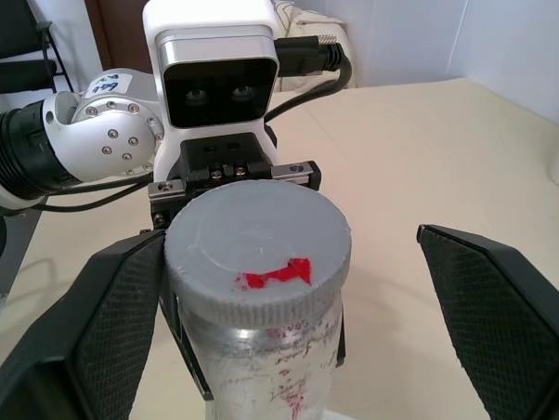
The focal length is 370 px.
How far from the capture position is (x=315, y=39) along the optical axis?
150 millimetres

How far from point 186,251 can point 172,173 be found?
0.303ft

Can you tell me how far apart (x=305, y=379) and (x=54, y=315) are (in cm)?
6.5

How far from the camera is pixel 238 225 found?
3.80 inches

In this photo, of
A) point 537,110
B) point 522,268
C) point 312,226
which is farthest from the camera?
point 537,110

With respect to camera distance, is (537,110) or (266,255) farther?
(537,110)

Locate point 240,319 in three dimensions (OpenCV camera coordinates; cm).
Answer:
(-0.8, 2.4, 8.0)

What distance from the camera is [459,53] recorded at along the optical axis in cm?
79.0

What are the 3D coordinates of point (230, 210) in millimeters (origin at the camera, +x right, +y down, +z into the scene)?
(-14, 0, 101)

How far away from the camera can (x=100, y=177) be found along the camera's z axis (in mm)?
228

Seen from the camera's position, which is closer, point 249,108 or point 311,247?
point 311,247

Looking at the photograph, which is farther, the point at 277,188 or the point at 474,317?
the point at 277,188

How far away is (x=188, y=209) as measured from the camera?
0.337 feet

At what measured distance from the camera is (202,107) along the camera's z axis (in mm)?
145

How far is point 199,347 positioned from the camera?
9.3 centimetres

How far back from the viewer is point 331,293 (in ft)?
0.283

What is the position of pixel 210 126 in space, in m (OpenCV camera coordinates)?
(-0.030, -0.036, 0.159)

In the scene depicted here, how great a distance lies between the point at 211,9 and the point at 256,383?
11.7cm

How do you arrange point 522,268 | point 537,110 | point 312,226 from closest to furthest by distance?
point 522,268 < point 312,226 < point 537,110

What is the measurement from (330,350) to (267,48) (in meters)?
0.100

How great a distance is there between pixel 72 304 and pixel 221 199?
51 millimetres

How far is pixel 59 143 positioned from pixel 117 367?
18.0 centimetres

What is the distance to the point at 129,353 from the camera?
72 mm
